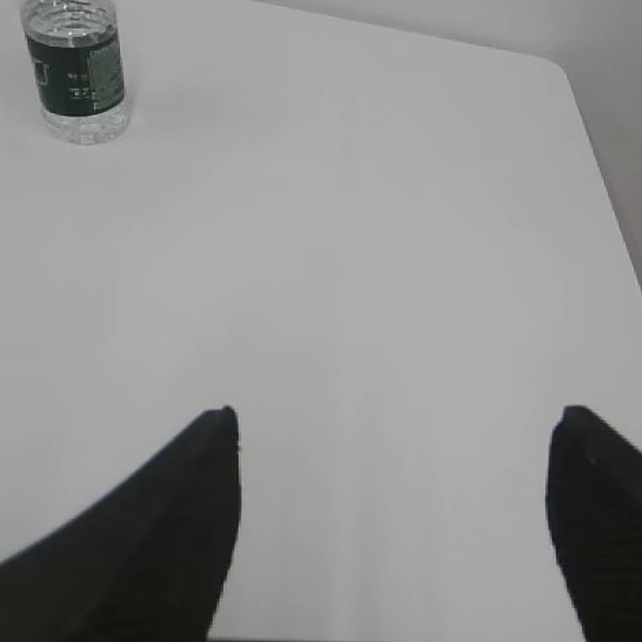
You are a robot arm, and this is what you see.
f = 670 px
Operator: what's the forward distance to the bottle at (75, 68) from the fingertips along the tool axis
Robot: 384 mm.
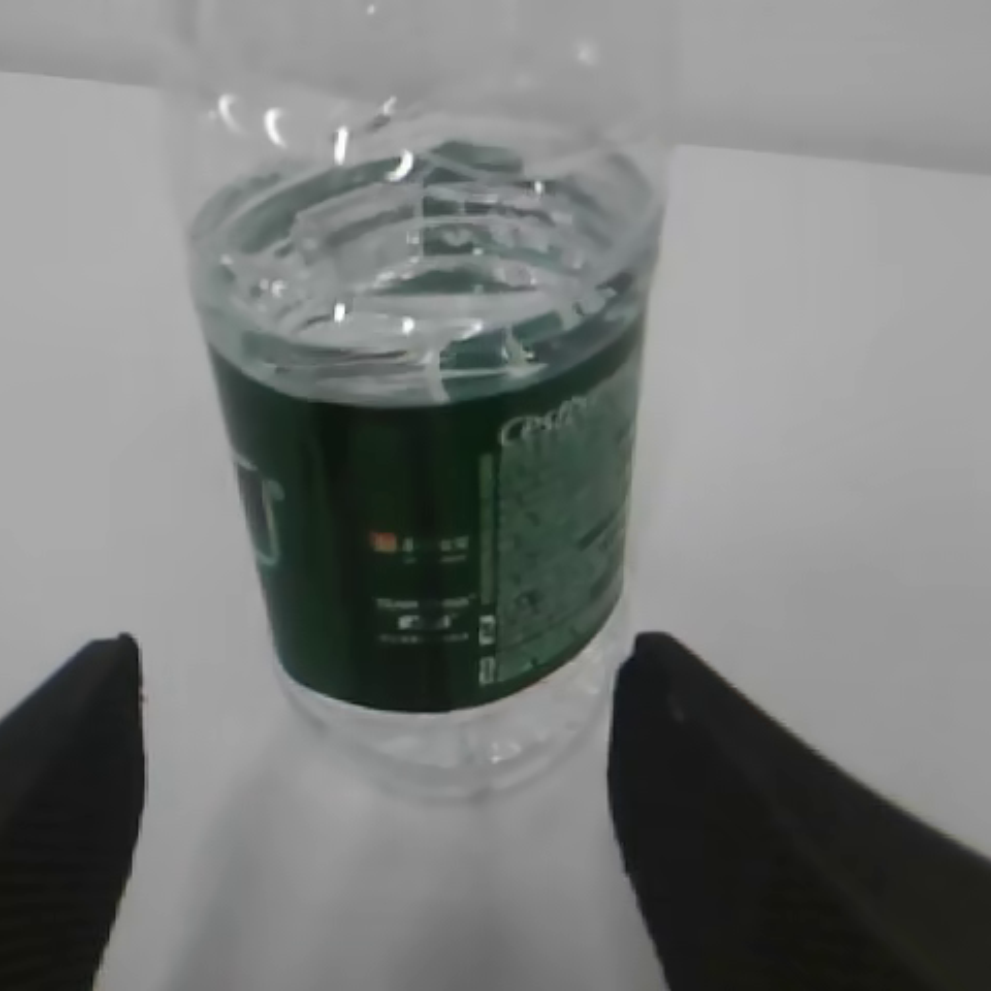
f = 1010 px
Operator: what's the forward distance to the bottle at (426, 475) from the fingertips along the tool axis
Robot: 9 mm.
